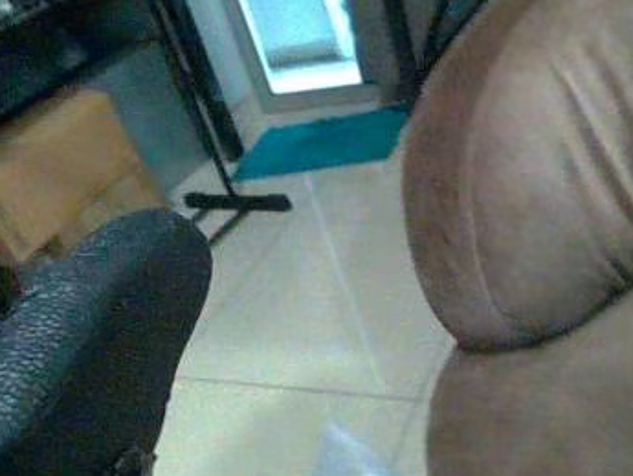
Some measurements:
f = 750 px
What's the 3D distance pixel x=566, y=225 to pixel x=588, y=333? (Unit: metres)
0.111
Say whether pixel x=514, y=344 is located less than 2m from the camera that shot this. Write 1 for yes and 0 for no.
1
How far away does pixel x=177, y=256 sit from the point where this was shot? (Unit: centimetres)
9.1
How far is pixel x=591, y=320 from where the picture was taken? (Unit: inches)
29.1
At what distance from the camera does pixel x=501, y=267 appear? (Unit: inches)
27.4
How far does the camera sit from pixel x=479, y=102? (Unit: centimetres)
69.4
